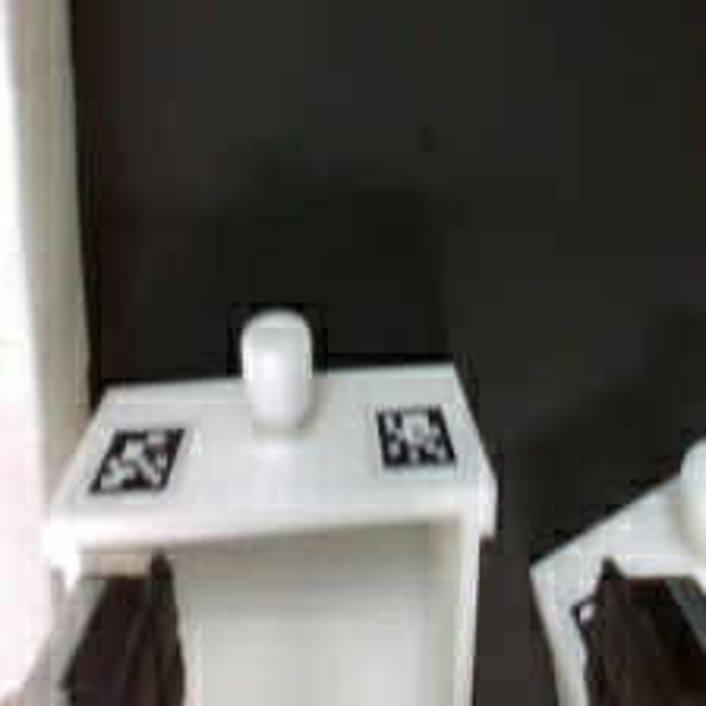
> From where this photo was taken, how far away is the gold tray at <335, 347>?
I can't answer that: there isn't a gold tray in the photo.
> Where in the image do you see a round knob, and how far from the camera (in centimetres)?
<278, 364>, 13.3 centimetres
> Point to any tray.
<285, 521>
> Is the point at <641, 480> at a shallower depth than the point at <518, 187>? Reply YES or NO.
NO
